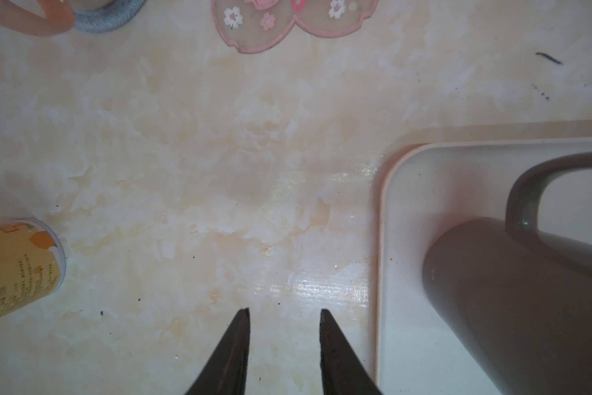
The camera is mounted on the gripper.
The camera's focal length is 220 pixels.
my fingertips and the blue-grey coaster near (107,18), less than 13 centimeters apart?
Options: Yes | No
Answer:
No
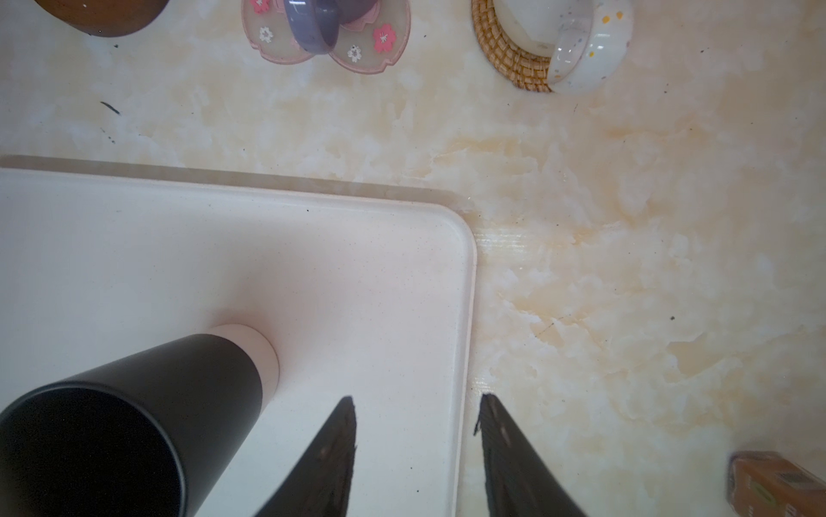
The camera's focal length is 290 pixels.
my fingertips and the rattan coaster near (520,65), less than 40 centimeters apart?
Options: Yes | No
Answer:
Yes
